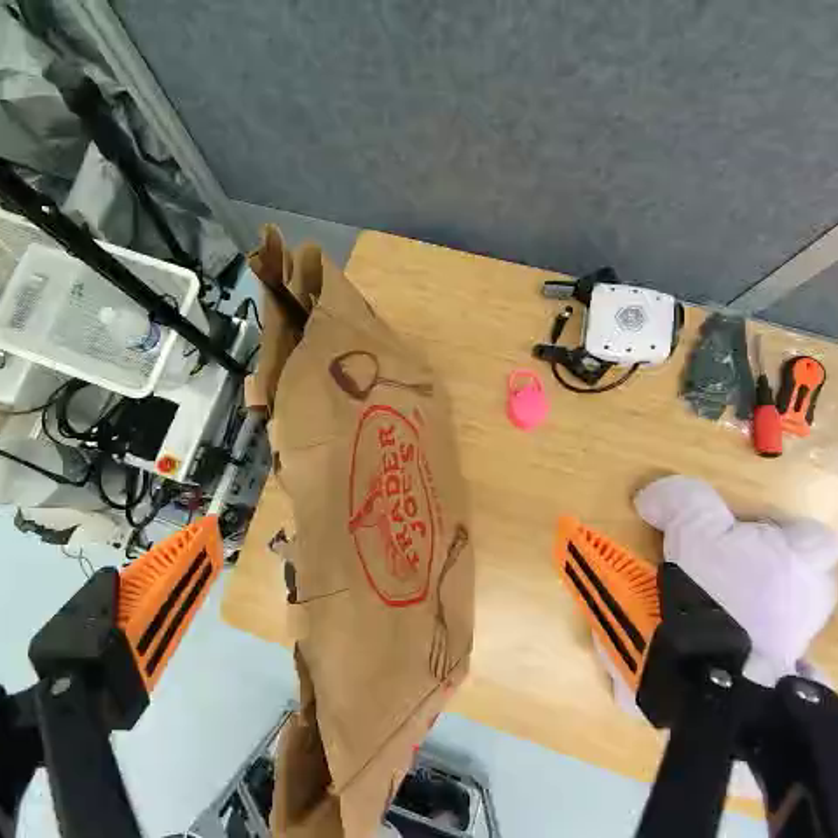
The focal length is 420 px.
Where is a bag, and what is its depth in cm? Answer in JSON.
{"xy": [372, 526], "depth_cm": 35.1}
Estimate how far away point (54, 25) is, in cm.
103.6
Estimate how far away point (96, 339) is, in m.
0.773
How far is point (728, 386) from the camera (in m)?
0.550
